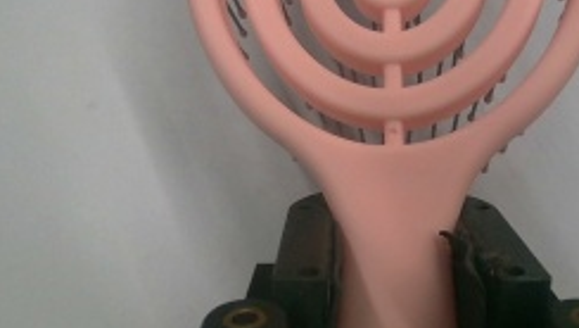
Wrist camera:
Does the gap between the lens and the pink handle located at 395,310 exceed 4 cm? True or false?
true

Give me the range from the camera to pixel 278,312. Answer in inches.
2.5 in

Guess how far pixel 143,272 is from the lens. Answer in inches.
4.7 in

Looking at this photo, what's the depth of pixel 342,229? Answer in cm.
7.6 cm

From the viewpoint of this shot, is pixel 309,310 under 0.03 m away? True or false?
false

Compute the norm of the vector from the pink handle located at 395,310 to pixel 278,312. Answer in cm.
1.7 cm

